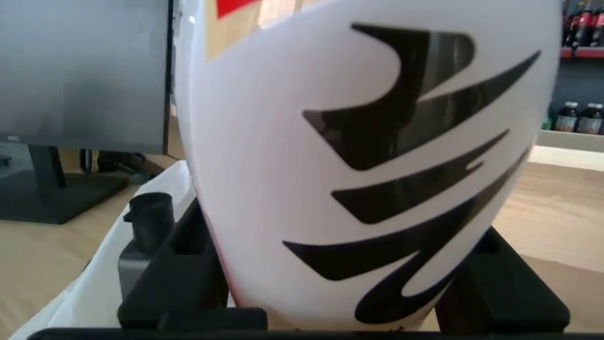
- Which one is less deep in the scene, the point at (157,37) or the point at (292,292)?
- The nearer one is the point at (292,292).
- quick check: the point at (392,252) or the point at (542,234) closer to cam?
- The point at (392,252) is the nearer one.
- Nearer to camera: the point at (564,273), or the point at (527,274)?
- That's the point at (527,274).
